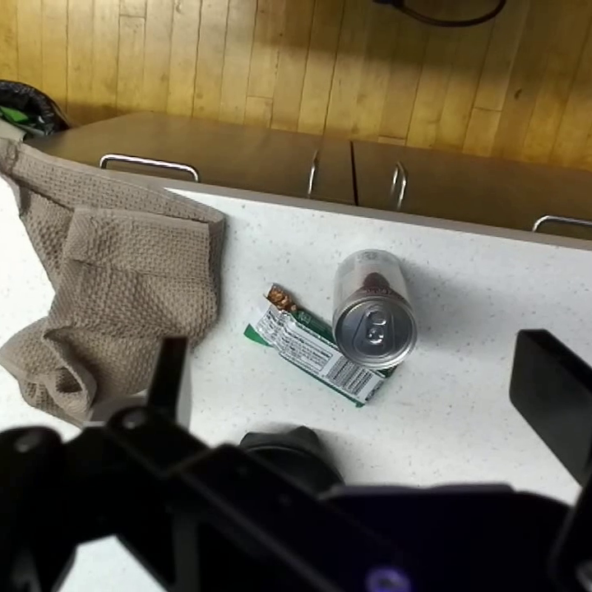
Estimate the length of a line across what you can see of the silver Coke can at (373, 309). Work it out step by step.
Physical span ~ 5.2 cm
Edge pixels: (333, 319), (408, 301)
Span in pixels = sqrt((408 - 333)**2 + (319 - 301)**2) = 77 px
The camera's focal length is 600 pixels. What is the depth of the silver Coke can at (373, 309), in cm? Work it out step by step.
Depth = focal length * physical span / span in pixels = 600 * 5.2 / 77 = 40.5 cm
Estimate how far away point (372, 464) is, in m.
0.56
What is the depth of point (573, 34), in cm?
115.3
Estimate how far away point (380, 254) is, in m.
0.49
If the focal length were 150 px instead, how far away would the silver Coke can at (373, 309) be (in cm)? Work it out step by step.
Depth = focal length * physical span / span in pixels = 150 * 5.2 / 77 = 10.1 cm
